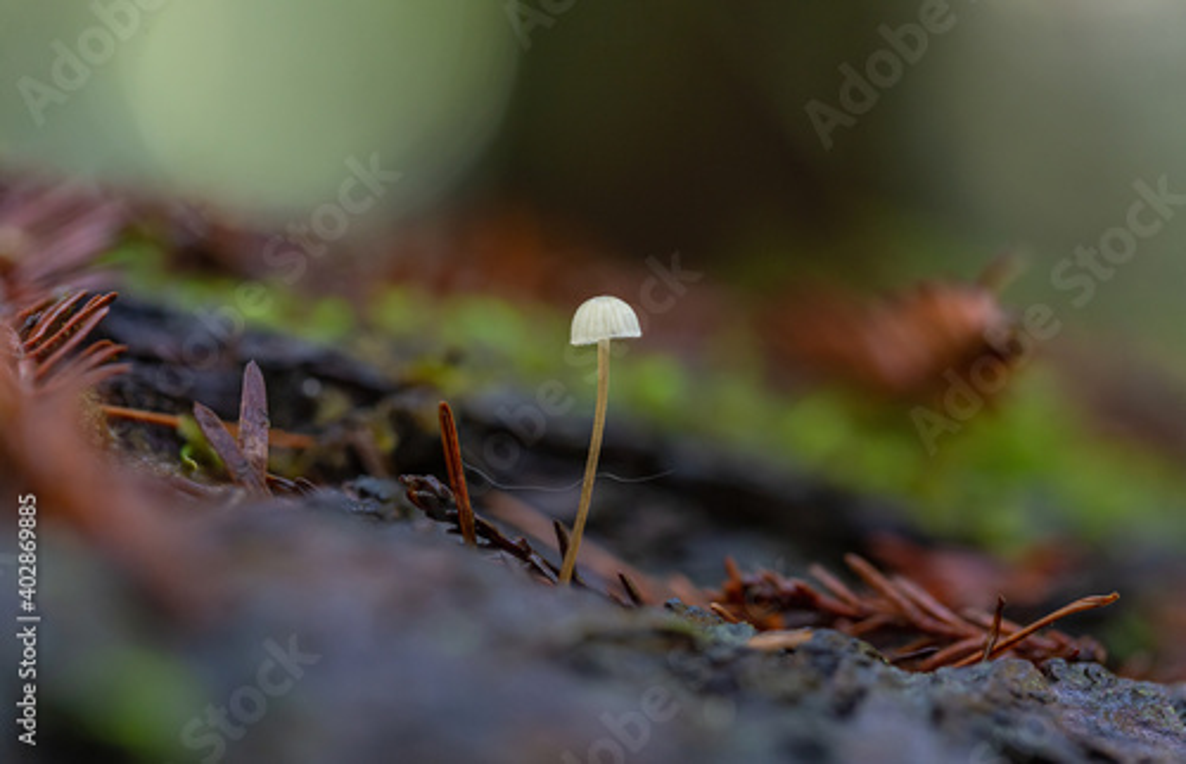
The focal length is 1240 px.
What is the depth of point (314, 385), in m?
0.15
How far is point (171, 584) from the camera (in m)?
0.07
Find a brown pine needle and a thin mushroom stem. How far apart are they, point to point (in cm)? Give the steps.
Brown pine needle: at (1054, 618), depth ≈ 11.3 cm
Thin mushroom stem: at (589, 463), depth ≈ 11.2 cm
Gap in the image plane ≈ 4.5 cm
Depth gap = 11.3 − 11.2 = 0.1 cm
Distance = √(gap in the image plane² + depth gap²) = √(4.5² + 0.1²) = 4.5 cm
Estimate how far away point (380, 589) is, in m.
0.08
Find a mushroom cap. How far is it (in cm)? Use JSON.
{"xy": [603, 321], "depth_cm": 11.7}
